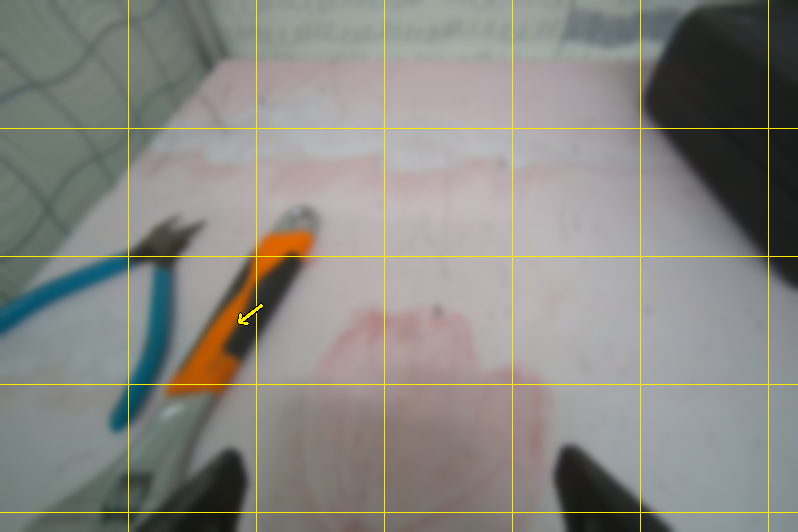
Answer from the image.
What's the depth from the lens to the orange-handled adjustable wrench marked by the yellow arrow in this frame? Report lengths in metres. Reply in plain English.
Depth: 0.161 m.
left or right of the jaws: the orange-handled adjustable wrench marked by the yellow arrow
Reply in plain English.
Pretty sure it's left.
